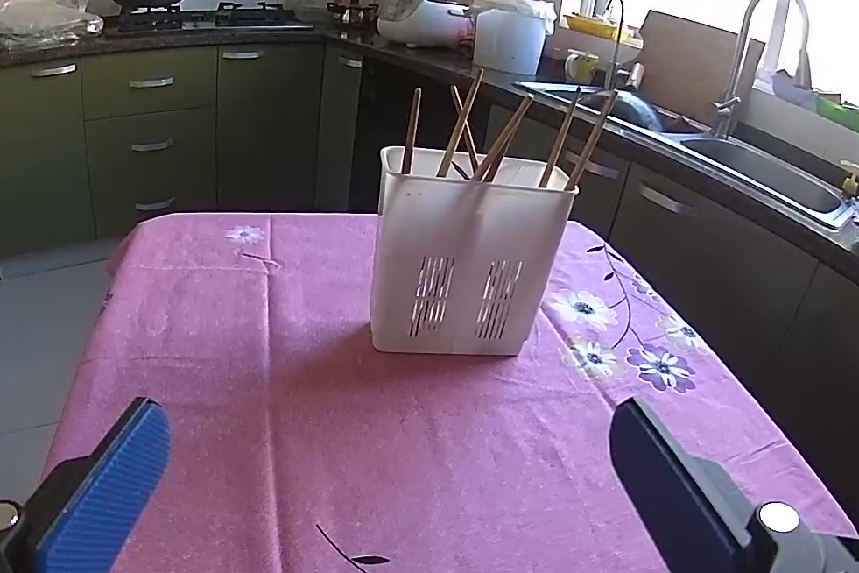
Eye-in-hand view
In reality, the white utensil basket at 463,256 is 0.14 m wide.
